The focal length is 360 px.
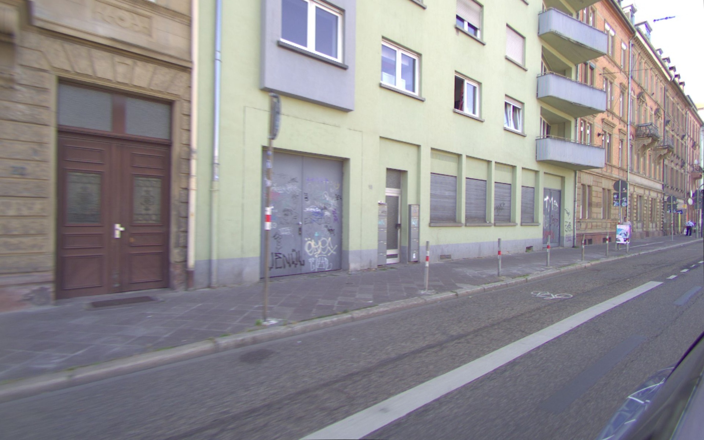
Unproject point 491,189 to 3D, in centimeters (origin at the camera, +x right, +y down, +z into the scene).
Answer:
(551, -99, 1392)

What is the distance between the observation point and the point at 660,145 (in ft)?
103

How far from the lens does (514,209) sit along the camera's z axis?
15278mm

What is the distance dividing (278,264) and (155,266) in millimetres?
2541

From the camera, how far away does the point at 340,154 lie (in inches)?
364

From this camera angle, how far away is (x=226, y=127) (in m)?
7.22

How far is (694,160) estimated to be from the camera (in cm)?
4449

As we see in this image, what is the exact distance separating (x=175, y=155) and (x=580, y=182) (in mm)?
20188

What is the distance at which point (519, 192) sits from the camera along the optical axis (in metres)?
15.2

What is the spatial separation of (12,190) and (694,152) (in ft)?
209

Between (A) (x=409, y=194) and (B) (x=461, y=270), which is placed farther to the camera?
(A) (x=409, y=194)

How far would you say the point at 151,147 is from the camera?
262 inches

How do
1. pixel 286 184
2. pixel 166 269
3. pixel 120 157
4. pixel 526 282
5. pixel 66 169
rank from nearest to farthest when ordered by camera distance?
pixel 66 169, pixel 120 157, pixel 166 269, pixel 286 184, pixel 526 282

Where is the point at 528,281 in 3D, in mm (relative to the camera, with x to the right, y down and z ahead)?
(4519, 1579, 9064)

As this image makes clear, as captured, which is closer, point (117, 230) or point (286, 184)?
point (117, 230)

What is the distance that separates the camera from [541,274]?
9810mm

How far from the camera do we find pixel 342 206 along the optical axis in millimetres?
9488

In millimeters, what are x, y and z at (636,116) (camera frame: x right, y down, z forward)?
(21945, -7282, 27602)

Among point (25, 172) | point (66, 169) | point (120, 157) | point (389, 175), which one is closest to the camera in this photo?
point (25, 172)

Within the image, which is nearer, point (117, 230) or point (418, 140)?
point (117, 230)

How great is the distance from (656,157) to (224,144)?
126 ft

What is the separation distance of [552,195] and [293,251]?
48.7 ft

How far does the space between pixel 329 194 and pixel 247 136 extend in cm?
261
